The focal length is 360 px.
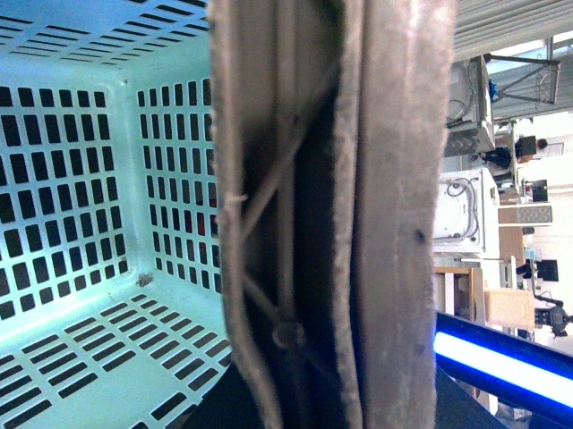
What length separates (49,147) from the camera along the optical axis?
0.283 meters

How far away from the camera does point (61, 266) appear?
30.8 centimetres

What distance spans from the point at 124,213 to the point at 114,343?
122 millimetres

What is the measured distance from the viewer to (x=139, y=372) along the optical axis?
0.264 meters

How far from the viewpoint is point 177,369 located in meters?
0.265

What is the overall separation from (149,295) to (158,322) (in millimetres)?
44

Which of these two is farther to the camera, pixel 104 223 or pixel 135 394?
pixel 104 223

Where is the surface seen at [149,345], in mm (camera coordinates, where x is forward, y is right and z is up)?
(290, -111, -104)

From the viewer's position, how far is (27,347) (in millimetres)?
285

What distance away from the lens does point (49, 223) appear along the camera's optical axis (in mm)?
294

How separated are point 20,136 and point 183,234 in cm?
14.3

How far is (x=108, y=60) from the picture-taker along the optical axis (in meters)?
0.273

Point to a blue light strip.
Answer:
(501, 358)

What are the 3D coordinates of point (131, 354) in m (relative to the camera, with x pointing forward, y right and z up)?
(0.281, -0.123, -0.108)

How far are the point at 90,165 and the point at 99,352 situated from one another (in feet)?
0.520

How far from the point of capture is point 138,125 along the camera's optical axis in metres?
0.322

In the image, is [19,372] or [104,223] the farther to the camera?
[104,223]
